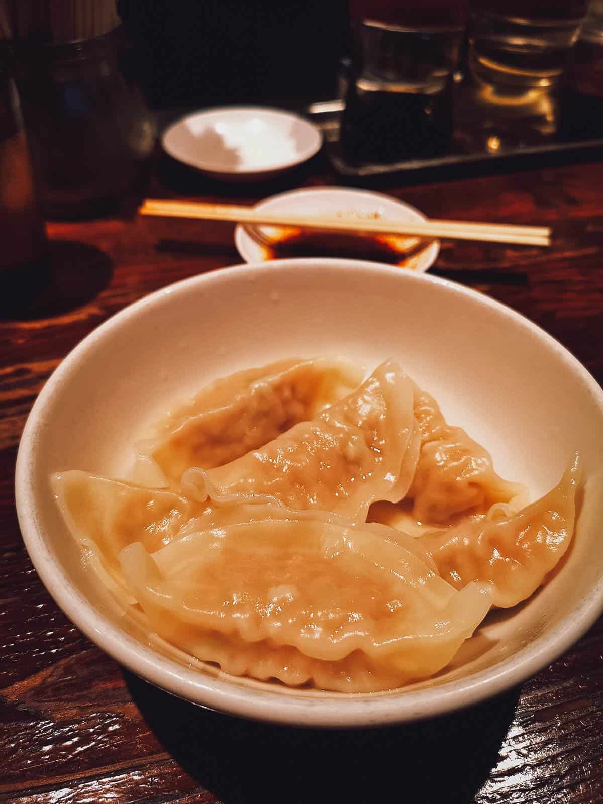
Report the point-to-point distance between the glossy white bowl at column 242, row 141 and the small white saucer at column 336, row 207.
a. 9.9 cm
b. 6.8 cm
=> a
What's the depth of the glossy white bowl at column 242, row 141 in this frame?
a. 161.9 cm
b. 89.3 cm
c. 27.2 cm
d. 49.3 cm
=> d
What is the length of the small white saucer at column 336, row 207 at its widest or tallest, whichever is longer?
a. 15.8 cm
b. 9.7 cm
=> b
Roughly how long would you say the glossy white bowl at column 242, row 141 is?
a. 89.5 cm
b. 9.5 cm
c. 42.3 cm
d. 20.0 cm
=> b
